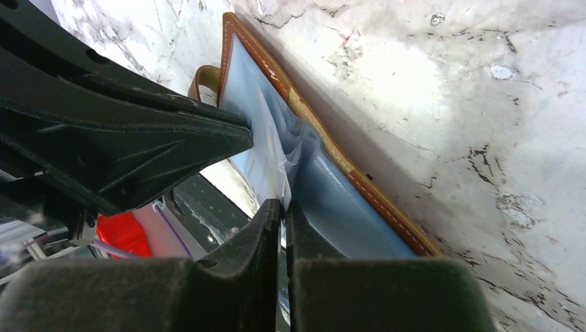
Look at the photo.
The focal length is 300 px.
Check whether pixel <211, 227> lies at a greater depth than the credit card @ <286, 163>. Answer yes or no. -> Yes.
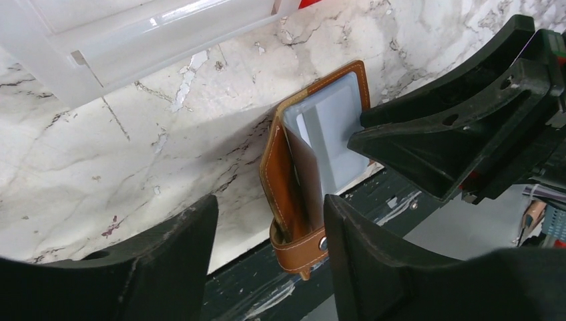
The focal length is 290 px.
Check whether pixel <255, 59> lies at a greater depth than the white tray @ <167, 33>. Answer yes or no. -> Yes.
